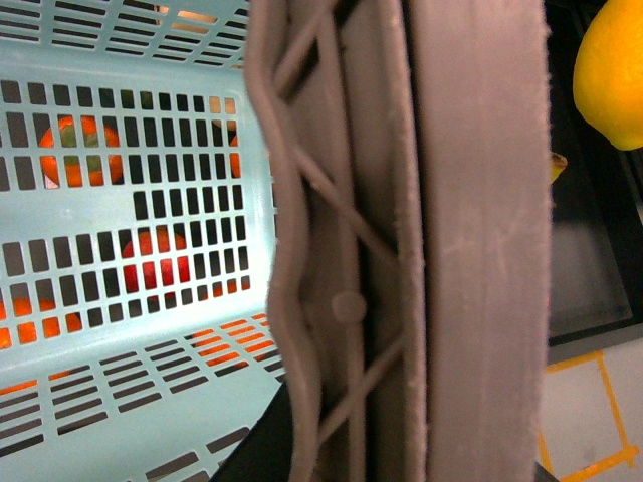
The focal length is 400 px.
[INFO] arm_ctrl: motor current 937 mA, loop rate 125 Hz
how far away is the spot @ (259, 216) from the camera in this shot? 327 mm
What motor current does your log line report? The log line reports a motor current of 937 mA.
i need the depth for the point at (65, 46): 227 mm
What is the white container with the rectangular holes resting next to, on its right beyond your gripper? A black tray
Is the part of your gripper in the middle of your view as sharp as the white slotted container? No, the gripper part looks softer and blurrier than the container.
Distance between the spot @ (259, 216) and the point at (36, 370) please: 183 mm
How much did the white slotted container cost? I can't tell from the photo.
